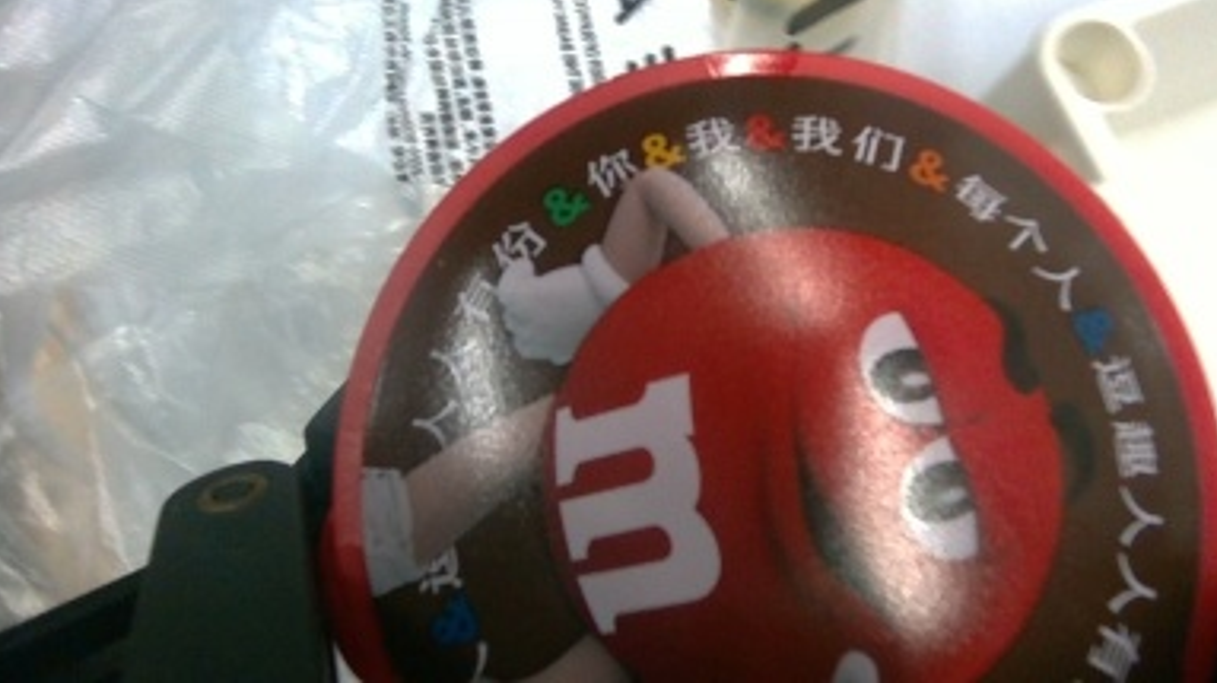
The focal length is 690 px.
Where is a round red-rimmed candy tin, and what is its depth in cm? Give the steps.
Position in the image: (783, 433)
Endpoints: (355, 365), (1197, 370)
Apparent size = √((1197 - 355)² + (370 - 365)²) = 842 px
Real size ≈ 5.6 cm
Depth = focal length × real size / apparent size = 690 × 5.6 / 842 = 4.6 cm
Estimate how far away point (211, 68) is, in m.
0.15
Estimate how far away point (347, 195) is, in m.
0.15
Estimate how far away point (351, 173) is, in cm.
18.2
